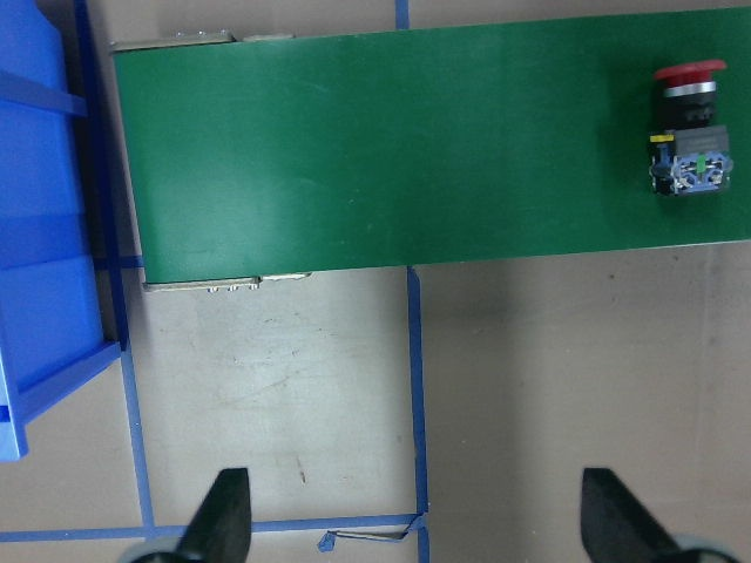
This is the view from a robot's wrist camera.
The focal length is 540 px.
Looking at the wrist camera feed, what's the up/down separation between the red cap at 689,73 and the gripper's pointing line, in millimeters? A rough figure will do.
up: 167 millimeters
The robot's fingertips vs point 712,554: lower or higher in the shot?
higher
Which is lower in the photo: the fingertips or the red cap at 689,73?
the fingertips
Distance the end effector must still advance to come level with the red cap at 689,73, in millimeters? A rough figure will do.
197 millimeters
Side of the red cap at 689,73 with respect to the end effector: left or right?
right
